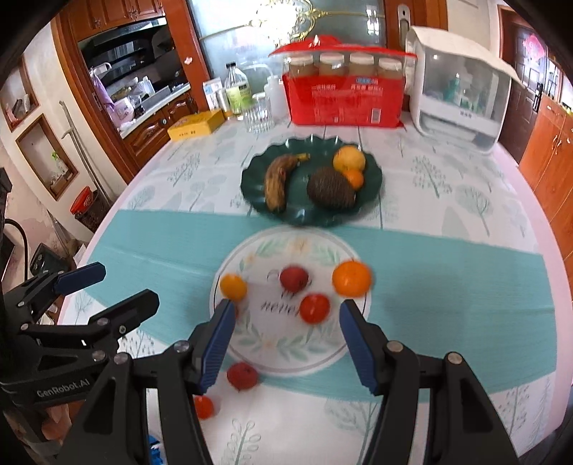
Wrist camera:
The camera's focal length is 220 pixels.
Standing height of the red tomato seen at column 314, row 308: 2.6cm
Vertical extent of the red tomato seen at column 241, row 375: 2.7cm
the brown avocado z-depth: 28.4cm
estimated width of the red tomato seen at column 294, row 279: 3.1cm
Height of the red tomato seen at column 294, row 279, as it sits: 3.1cm
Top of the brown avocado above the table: 6.1cm
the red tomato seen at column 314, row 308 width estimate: 3.3cm
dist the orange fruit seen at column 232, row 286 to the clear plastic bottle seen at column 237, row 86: 59.5cm
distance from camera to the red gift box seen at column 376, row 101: 39.9cm
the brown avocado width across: 7.0cm
